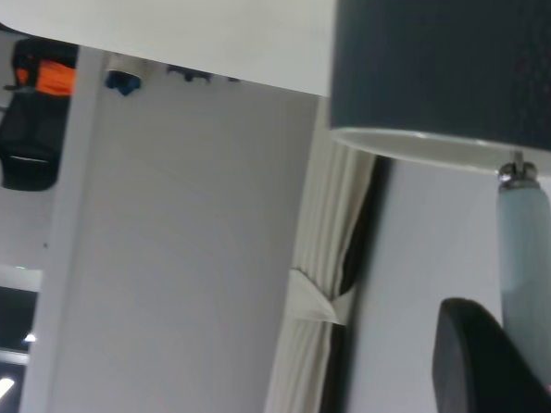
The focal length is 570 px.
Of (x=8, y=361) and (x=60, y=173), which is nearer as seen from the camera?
(x=60, y=173)

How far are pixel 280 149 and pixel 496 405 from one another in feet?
4.535

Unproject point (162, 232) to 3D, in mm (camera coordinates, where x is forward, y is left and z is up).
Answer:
(1443, 287, -67)

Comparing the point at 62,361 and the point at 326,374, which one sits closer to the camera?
the point at 326,374

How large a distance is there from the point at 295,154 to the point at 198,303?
457mm

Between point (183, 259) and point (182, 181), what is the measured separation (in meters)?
0.199

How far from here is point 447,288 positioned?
830 mm

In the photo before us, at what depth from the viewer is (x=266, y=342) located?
1461 mm

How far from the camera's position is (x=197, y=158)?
56.98 inches

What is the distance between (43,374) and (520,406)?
5.019 feet

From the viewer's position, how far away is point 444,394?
0.115 m

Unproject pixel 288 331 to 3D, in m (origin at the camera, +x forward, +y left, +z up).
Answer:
(1.302, -0.030, -0.287)

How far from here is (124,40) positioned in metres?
0.581

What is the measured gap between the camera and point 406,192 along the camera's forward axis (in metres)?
1.059

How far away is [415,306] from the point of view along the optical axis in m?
0.938

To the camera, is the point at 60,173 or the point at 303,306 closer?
the point at 303,306

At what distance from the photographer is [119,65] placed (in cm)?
139.1
